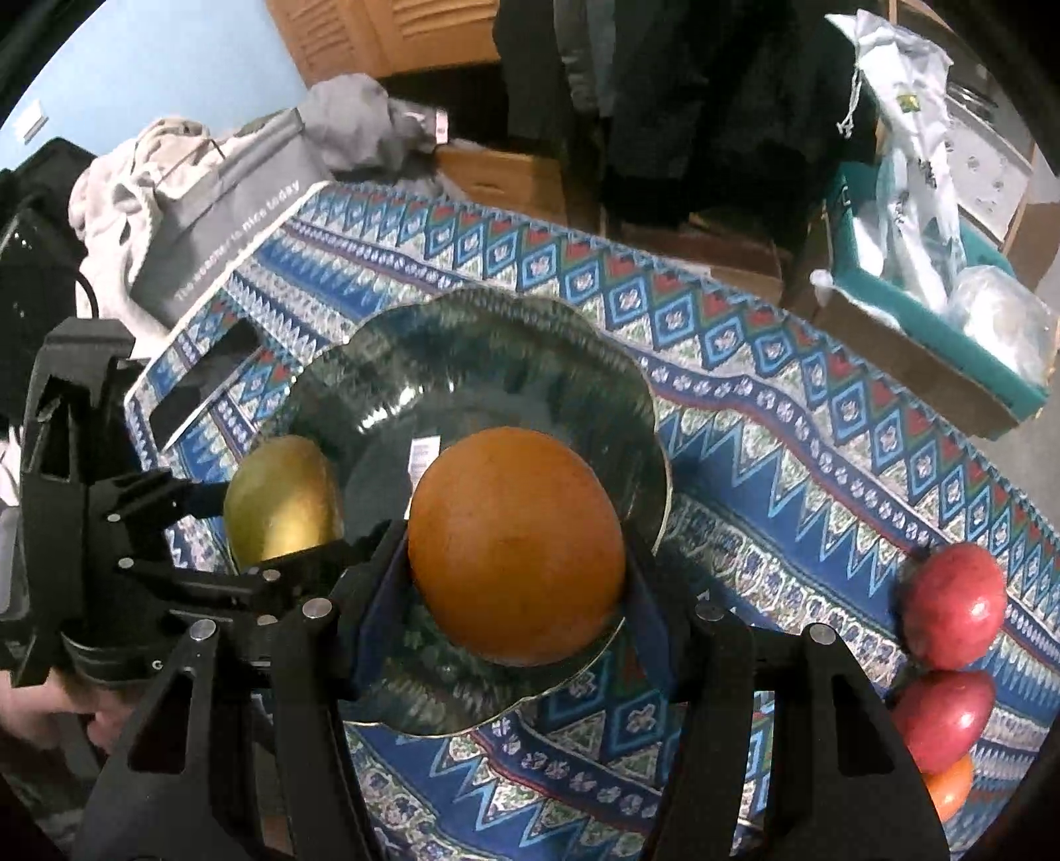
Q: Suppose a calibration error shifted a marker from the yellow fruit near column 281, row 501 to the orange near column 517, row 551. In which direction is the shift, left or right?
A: right
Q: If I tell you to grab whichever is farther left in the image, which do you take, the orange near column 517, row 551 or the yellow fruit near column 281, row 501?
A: the yellow fruit
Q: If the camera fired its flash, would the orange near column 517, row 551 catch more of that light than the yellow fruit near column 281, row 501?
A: yes
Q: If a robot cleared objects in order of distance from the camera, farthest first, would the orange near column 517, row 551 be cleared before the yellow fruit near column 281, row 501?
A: no
